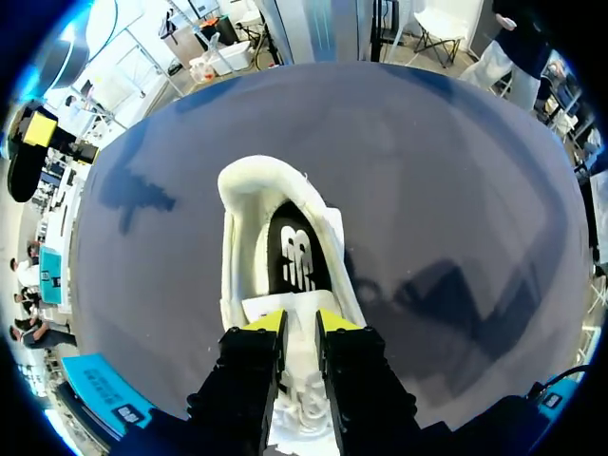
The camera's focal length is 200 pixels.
Operator: distance from camera to the spot at pixel 225,364? I need it in inches. Digits only.
Robot: 2.7
Operator: distance from camera to the black insole at 296,257? I need it in inches. Digits only.
Robot: 6.4
Operator: distance from camera to the spot at pixel 413,370? I need it in inches. Digits only.
Robot: 6.0
Operator: distance from camera to the spot at pixel 461,296? I need it in inches. Digits only.
Robot: 6.2
